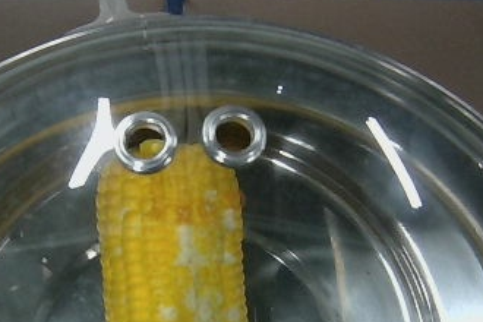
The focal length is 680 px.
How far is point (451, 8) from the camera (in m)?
0.315
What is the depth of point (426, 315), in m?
0.248
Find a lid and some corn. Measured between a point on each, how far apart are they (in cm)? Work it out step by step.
Lid: at (428, 305), depth ~ 24.5 cm
Corn: at (171, 231), depth ~ 22.4 cm
Gap across the image ~ 9.6 cm
Depth gap = 24.5 - 22.4 = 2.1 cm
Straight-line distance = sqrt(gap across the image**2 + depth gap**2) = sqrt(9.6**2 + 2.1**2) = 9.8 cm
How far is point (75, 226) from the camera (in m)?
0.264
